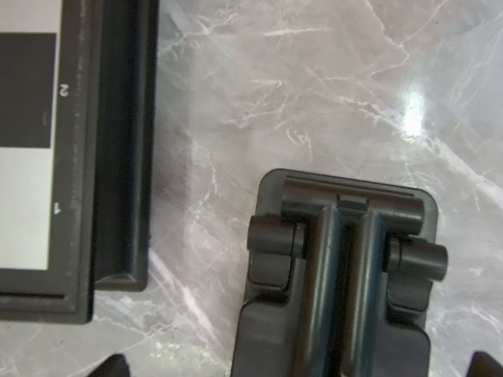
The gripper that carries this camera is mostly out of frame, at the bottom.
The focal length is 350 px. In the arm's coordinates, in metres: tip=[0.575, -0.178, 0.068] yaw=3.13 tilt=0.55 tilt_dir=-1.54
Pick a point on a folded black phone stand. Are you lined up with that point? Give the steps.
Folded black phone stand: at (331, 327)
Where the gripper would land: (301, 347)
Gap right in the image ≈ 0.010 m
Gap up in the image ≈ 0.005 m
Image right, in the arm's axes = (cos(yaw), sin(yaw)) = (cos(3.13), sin(3.13)) = (-1.000, 0.012)
Image up, in the arm's axes = (-sin(yaw), cos(yaw)) = (-0.012, -1.000)
Move = gap right · image right + gap up · image up = 0.010 · (-1.000, 0.012) + 0.005 · (-0.012, -1.000) = (-0.010, -0.005) m
New position = tip + move = (0.575, -0.178) + (-0.010, -0.005) = (0.565, -0.183) m
Length of the move = √((-0.010)² + (-0.005)²) = 0.011 m
Lined up (within 0.02 m)? 0.011 < 0.02, so yes
